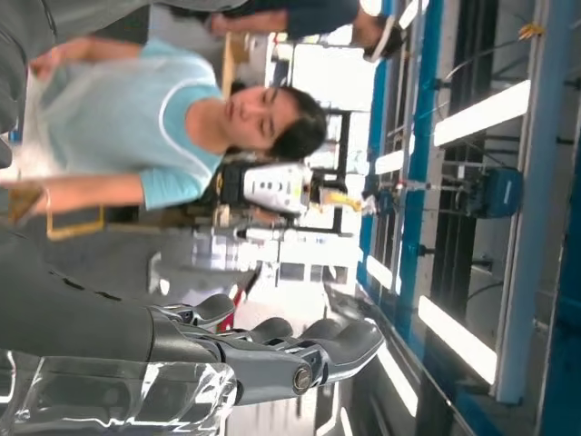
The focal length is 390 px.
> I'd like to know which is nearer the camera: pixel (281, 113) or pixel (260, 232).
pixel (281, 113)
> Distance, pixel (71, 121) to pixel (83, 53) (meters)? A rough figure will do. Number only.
0.19
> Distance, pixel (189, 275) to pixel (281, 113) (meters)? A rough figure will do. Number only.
3.05
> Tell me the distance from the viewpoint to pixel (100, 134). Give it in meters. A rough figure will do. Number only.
0.86
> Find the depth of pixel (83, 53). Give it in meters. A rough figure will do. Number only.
0.91
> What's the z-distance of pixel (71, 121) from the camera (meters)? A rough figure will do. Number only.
0.85
